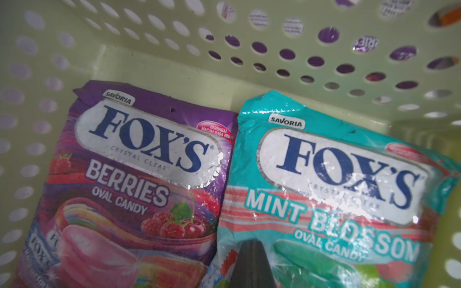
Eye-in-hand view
(1) Which would be closer to the fingertips, the basket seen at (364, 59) or the teal mint bag seen at (335, 192)?
Solution: the teal mint bag
(2) Project the fingertip-to-purple candy bag seen at (124, 228) vector onto the approach axis: how long is it in centimeters?
Solution: 1.3 cm
(3) Is the purple candy bag seen at (124, 228) left or right of the gripper, and by how much in centimeters?
Solution: left 8.0 cm
